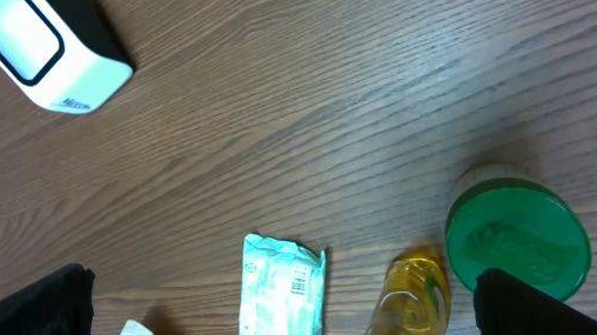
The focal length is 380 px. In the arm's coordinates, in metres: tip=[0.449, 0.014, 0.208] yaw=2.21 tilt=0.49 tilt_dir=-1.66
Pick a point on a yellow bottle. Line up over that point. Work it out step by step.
Yellow bottle: at (407, 329)
Where the gripper would land: (397, 164)
Offset right in the picture ≈ 0.020 m
Offset up in the picture ≈ -0.079 m
Picture right, in the arm's axes = (cos(yaw), sin(yaw)) = (cos(2.21), sin(2.21)) = (-0.597, 0.803)
Picture up, in the arm's axes = (-sin(yaw), cos(yaw)) = (-0.803, -0.597)
Move = offset right · picture right + offset up · picture up = 0.020 · (-0.597, 0.803) + (-0.079) · (-0.803, -0.597) = (0.051, 0.063) m
New position = tip + move = (0.449, 0.014) + (0.051, 0.063) = (0.500, 0.077) m
Length of the move = √(0.051² + 0.063²) = 0.081 m
Already lined up (within 0.02 m)? 0.081 ≥ 0.02, so no
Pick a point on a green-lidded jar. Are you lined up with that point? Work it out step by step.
Green-lidded jar: at (514, 229)
Where the gripper would land: (397, 164)
Offset right in the picture ≈ 0.068 m
Offset up in the picture ≈ -0.017 m
Picture right, in the arm's axes = (cos(yaw), sin(yaw)) = (cos(2.21), sin(2.21)) = (-0.597, 0.803)
Picture up, in the arm's axes = (-sin(yaw), cos(yaw)) = (-0.803, -0.597)
Move = offset right · picture right + offset up · picture up = 0.068 · (-0.597, 0.803) + (-0.017) · (-0.803, -0.597) = (-0.027, 0.065) m
New position = tip + move = (0.449, 0.014) + (-0.027, 0.065) = (0.422, 0.079) m
Length of the move = √((-0.027)² + 0.065²) = 0.070 m
Lined up (within 0.02 m)? 0.070 ≥ 0.02, so no
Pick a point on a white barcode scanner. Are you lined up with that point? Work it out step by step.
White barcode scanner: at (33, 22)
Where the gripper would land: (397, 164)
Offset right in the picture ≈ -0.302 m
Offset up in the picture ≈ 0.114 m
Picture right, in the arm's axes = (cos(yaw), sin(yaw)) = (cos(2.21), sin(2.21)) = (-0.597, 0.803)
Picture up, in the arm's axes = (-sin(yaw), cos(yaw)) = (-0.803, -0.597)
Move = offset right · picture right + offset up · picture up = -0.302 · (-0.597, 0.803) + 0.114 · (-0.803, -0.597) = (0.089, -0.311) m
New position = tip + move = (0.449, 0.014) + (0.089, -0.311) = (0.538, -0.297) m
Length of the move = √(0.089² + (-0.311)²) = 0.323 m
Lined up (within 0.02 m)? 0.323 ≥ 0.02, so no
